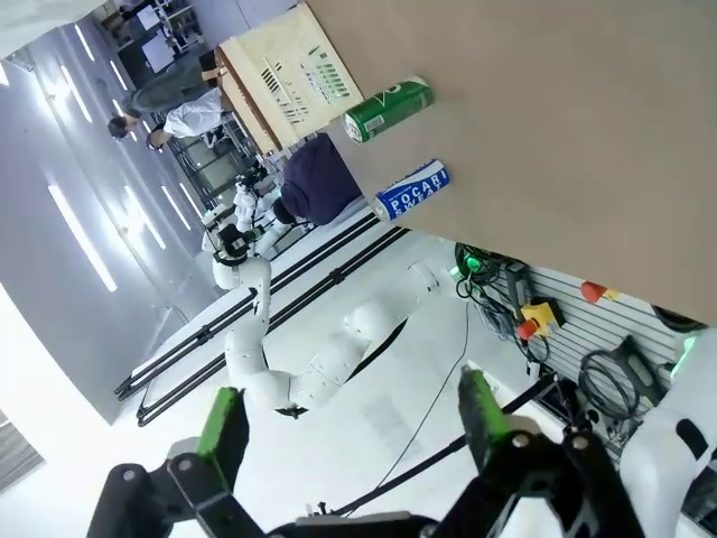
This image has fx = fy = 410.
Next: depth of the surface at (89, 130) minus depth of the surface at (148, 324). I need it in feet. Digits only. 3.6
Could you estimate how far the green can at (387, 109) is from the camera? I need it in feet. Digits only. 1.8
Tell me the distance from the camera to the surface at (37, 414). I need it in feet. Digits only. 5.4
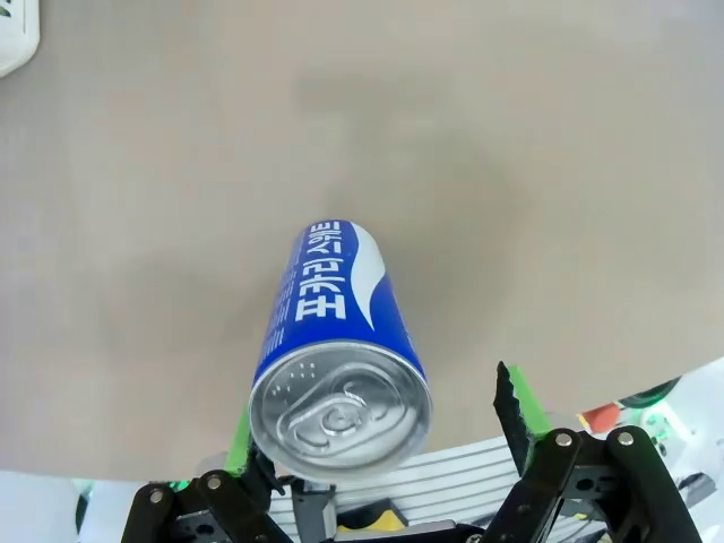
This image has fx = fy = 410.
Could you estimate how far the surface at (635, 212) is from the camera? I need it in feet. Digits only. 0.8
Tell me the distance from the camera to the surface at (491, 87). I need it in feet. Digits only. 0.7
